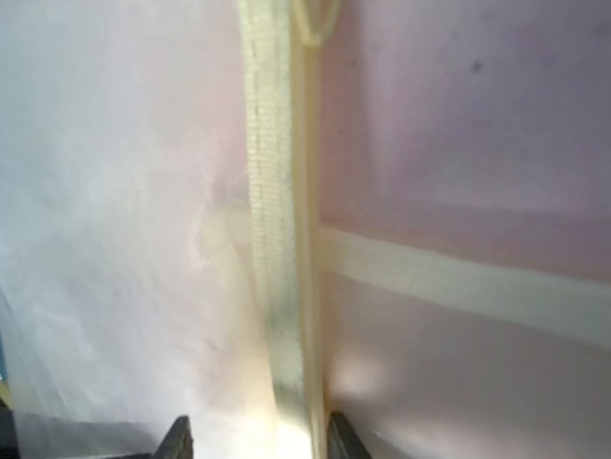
**Question:** Distance of point x=376, y=227 from the lens? (Unit: centimetres) Number only.
**Answer:** 6.9

**Question:** How much distance separates the camera from point x=326, y=282? (Unit: centimetres) Number only.
**Answer:** 8.0

**Question:** Need depth of point x=232, y=380 from the camera. (Unit: centimetres) Number only.
**Answer:** 11.6

**Question:** For this image, determine the depth of point x=297, y=255. (Unit: centimetres) Number only.
**Answer:** 7.6

